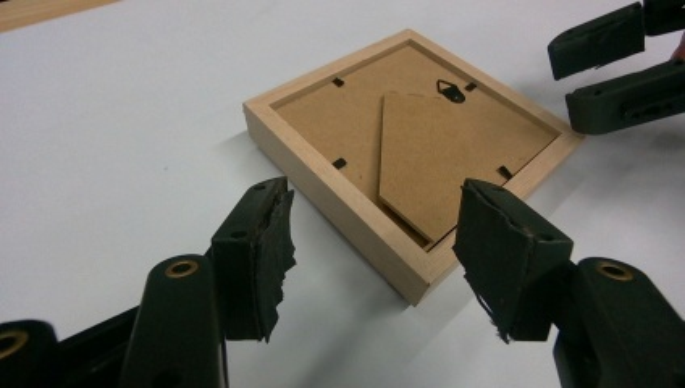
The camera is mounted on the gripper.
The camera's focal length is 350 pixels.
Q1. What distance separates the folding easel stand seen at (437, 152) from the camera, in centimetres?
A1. That's 16 centimetres.

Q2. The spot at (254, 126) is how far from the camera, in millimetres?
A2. Approximately 175 millimetres.

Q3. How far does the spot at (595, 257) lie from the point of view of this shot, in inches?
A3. Its depth is about 3 inches.

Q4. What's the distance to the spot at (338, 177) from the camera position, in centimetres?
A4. I'd say 15 centimetres.

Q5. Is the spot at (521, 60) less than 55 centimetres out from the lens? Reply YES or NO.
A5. YES

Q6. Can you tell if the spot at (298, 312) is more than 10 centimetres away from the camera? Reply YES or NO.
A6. YES

